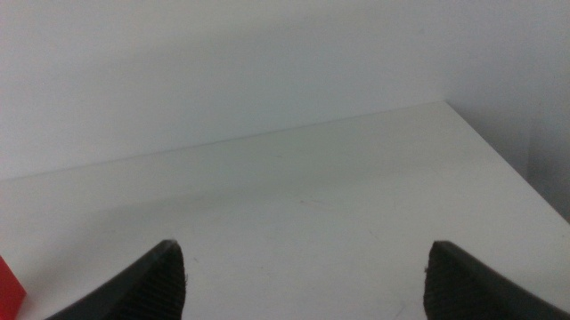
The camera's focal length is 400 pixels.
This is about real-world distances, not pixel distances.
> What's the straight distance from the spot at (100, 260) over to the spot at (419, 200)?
14 in
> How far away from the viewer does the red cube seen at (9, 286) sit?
15 in
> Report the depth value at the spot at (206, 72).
24 in
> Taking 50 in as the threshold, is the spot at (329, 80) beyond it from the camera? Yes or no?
No
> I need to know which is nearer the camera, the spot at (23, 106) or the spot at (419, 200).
The spot at (419, 200)
